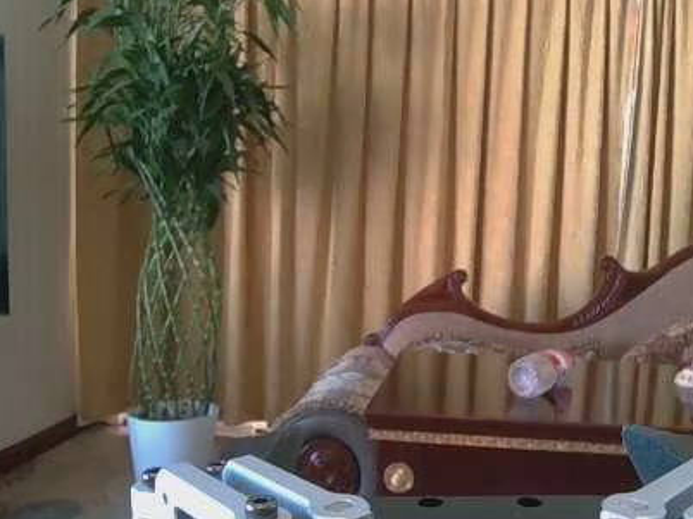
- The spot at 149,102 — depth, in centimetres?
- about 240.9 cm
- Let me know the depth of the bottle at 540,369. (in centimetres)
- about 103.5 cm
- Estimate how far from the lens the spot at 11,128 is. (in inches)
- about 114.2 in
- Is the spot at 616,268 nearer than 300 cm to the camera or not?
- yes
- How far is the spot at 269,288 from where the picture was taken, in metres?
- about 3.197 m
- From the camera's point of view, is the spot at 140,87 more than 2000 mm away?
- yes
